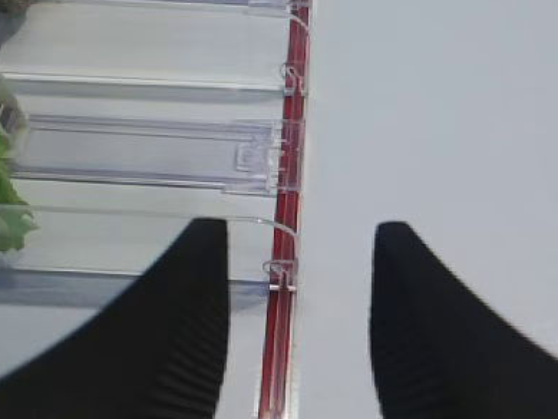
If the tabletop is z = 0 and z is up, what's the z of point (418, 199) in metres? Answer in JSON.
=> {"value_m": 0.000}
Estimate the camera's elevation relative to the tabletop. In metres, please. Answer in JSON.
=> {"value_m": 0.285}
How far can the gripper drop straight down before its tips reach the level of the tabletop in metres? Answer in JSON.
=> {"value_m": 0.172}
